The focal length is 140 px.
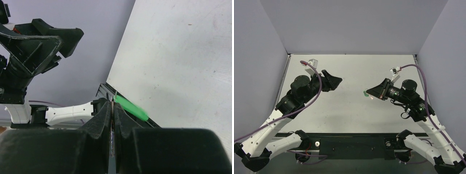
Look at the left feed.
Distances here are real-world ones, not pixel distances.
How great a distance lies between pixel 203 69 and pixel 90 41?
0.57 meters

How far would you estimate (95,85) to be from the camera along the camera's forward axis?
0.88 m

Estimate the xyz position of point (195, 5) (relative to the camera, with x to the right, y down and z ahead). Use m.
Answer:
(0.259, -0.261, 0.455)

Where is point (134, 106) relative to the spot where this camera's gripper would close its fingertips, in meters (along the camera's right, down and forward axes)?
(0.084, 0.064, 0.446)

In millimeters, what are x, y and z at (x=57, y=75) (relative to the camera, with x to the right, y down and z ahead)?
(-307, -58, 755)

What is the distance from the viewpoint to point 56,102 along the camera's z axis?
0.81m

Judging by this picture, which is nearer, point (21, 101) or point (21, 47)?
point (21, 47)

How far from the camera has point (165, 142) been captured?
0.03 metres

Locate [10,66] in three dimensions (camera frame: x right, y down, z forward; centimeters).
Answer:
(-21.7, -4.1, 29.3)

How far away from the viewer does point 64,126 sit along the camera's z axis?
2.811 feet

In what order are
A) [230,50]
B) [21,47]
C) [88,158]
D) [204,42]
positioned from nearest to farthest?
[88,158]
[21,47]
[230,50]
[204,42]

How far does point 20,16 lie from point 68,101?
468 mm

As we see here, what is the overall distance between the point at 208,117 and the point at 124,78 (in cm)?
40.9

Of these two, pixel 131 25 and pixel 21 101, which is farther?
pixel 131 25

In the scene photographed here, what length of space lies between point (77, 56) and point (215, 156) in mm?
791

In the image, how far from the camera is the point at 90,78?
850 millimetres

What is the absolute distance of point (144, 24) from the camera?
65.2cm

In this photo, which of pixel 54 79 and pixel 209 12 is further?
pixel 54 79

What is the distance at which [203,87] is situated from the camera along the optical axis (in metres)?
0.39

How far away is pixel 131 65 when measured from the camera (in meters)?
0.68

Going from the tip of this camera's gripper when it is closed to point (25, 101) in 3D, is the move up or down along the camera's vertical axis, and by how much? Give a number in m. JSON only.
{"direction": "down", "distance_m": 0.028}

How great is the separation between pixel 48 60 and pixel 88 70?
23.38 inches

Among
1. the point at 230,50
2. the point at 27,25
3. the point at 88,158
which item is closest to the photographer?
the point at 88,158

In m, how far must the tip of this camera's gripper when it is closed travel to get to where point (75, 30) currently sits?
0.18

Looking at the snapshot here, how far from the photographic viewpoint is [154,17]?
0.60 metres

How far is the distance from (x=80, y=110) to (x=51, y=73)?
302mm

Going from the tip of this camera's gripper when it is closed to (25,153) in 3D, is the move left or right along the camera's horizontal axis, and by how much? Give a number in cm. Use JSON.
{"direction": "left", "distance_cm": 1.6}
